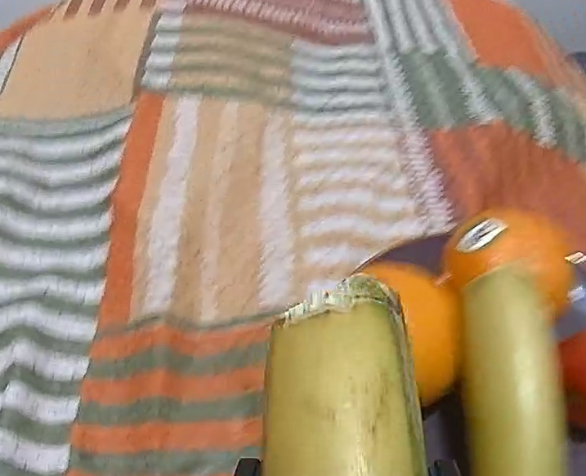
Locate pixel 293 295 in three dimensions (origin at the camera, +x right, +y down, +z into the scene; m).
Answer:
(0.000, 0.029, 0.248)

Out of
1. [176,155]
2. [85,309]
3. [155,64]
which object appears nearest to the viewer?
[85,309]

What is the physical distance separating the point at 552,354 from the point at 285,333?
114mm

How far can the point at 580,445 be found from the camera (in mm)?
191

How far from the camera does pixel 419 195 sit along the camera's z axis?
1.049ft

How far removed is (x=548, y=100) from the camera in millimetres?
424

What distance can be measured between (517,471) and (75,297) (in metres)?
0.226

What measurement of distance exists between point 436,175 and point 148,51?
243mm

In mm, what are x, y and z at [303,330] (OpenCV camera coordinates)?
(2, 21, 113)

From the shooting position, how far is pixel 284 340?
4.46 inches

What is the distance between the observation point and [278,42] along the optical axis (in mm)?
419

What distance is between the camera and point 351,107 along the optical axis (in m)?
0.386

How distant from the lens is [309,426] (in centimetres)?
9.6

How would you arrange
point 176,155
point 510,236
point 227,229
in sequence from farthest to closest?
point 176,155
point 227,229
point 510,236

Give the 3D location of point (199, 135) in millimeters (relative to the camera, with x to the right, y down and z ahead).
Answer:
(-63, -70, 331)

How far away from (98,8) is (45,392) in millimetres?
344

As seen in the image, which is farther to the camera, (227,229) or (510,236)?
(227,229)

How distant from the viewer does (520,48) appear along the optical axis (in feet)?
1.654

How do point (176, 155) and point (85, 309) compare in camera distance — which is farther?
point (176, 155)

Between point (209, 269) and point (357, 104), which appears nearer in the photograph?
point (209, 269)

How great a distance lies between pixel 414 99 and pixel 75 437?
0.347m

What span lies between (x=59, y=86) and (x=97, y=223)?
0.490ft

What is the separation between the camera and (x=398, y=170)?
0.338m
